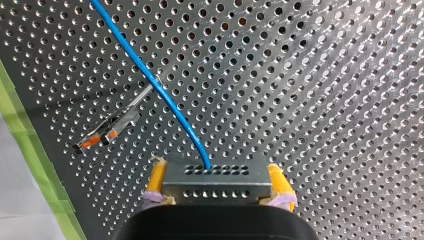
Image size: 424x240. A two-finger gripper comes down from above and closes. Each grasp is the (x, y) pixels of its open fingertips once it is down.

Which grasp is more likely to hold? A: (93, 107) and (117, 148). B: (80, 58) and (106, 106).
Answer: A

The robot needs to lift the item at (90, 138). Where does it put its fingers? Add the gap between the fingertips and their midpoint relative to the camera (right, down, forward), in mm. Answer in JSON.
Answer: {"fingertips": [[100, 108], [115, 142]], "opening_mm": 32, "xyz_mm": [-89, -2, 255]}

